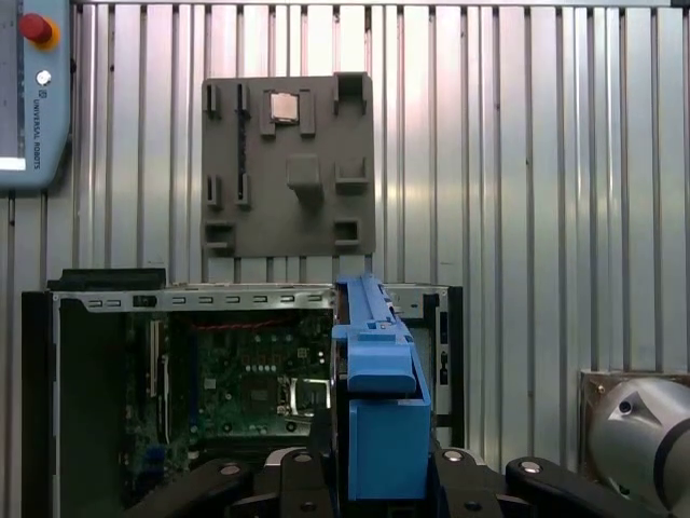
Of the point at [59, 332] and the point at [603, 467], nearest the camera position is the point at [59, 332].
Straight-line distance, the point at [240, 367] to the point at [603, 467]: 0.44 m.
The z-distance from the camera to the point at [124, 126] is 0.52 m.
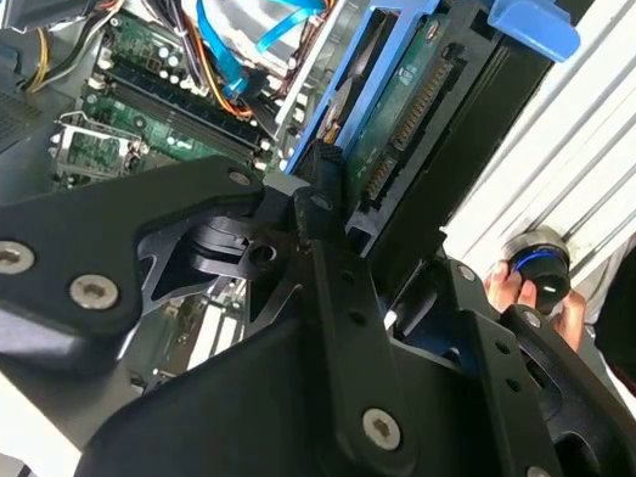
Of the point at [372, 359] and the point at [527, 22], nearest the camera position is the point at [372, 359].
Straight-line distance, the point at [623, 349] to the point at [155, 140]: 0.82 m.
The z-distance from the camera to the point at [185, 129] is 0.42 m.
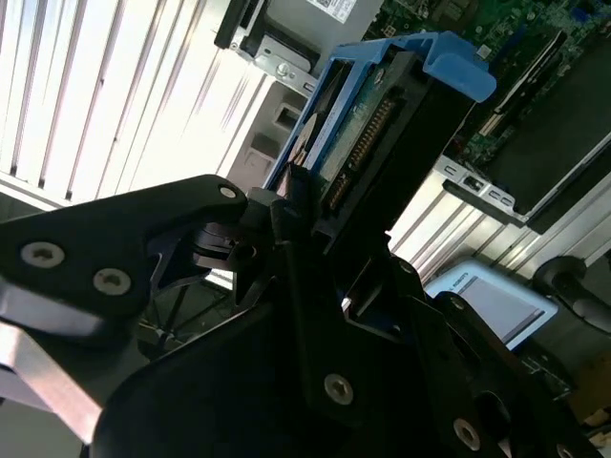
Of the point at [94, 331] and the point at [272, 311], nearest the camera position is the point at [94, 331].
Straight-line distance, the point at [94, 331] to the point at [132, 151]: 0.52 m.
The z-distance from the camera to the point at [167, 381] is 0.06 m.
